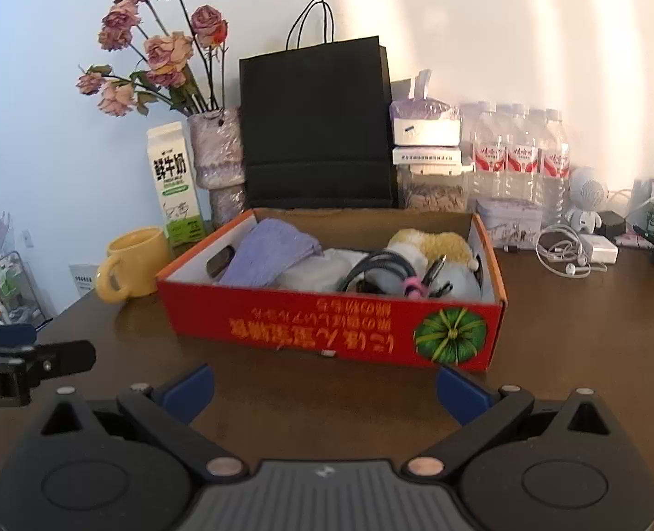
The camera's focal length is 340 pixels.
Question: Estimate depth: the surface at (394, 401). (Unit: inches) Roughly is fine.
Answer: 10 inches.

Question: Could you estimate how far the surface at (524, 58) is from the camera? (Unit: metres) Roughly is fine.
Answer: That's 0.46 metres.

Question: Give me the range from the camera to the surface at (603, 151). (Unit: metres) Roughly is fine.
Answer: Its depth is about 0.47 metres.

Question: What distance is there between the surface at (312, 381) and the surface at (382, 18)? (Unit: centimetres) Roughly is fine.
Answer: That's roughly 60 centimetres.

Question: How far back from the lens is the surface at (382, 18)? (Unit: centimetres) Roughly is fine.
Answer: Its depth is about 50 centimetres.

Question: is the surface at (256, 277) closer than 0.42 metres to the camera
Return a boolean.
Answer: True

